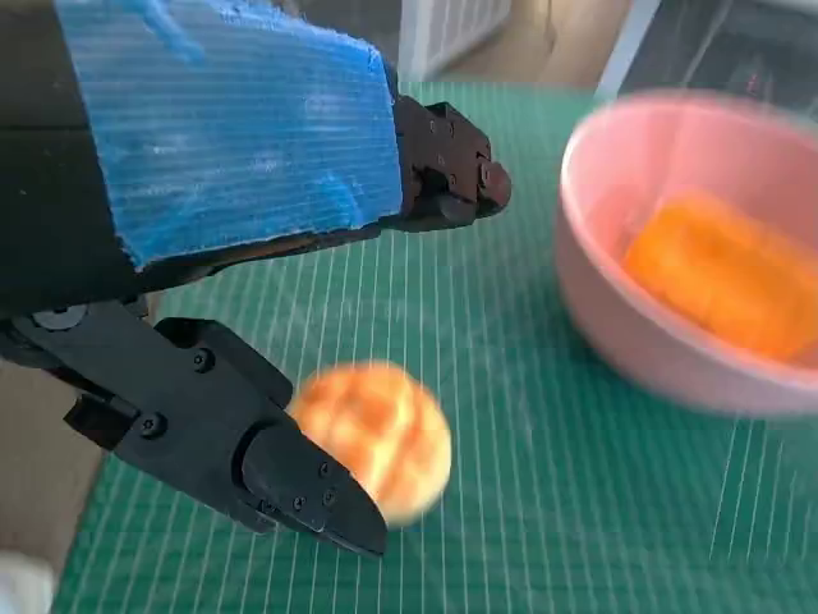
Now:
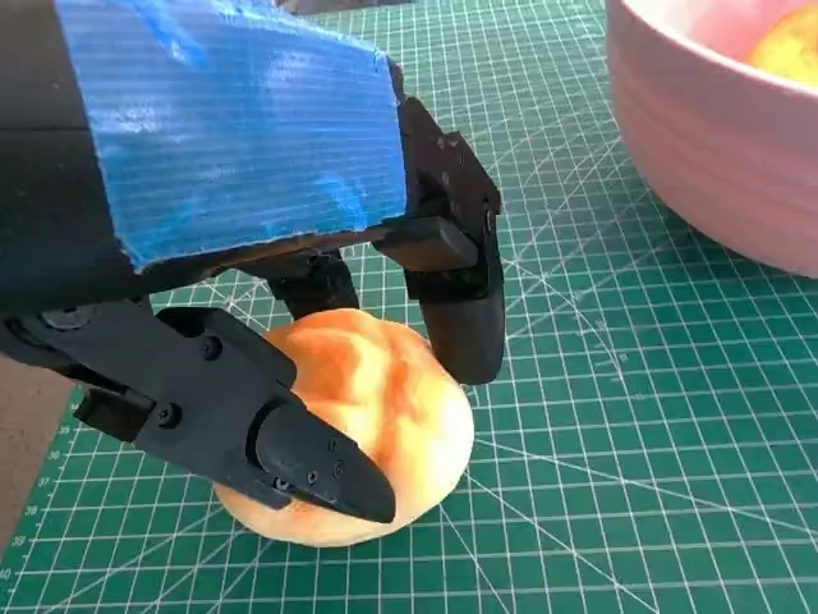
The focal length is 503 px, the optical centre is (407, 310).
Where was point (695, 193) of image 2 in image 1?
[592, 334]
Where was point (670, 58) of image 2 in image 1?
[586, 264]
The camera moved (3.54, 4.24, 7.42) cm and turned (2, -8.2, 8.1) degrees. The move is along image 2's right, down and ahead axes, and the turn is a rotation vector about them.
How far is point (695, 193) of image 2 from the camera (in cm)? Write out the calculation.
Match in image 1: (592, 334)
Lens distortion: small
With the camera's turn undone = (592, 334) rotated by (-2, 8.2, -8.1) degrees = (682, 320)
Shift in y = 320 - 193 = 127 px
Pixels from centre = 320 - 310 = 10 px
Depth = (focal length * move down - pixels from centre * move ahead) / shift = (503 * 4.24 - 10 * 7.42) / 127 = (2132.72 - 74.2) / 127 = 2058.52 / 127 = 16.2 cm
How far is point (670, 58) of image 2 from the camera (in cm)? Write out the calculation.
Match in image 1: (586, 264)
Lens distortion: small
With the camera's turn undone = (586, 264) rotated by (-2, 8.2, -8.1) degrees = (663, 248)
Shift in y = 248 - 58 = 190 px
Pixels from centre = 248 - 310 = -62 px
Depth = (focal length * move down - pixels from centre * move ahead) / shift = (503 * 4.24 - (-62) * 7.42) / 190 = (2132.72 - (-460.04)) / 190 = 2592.76 / 190 = 13.6 cm
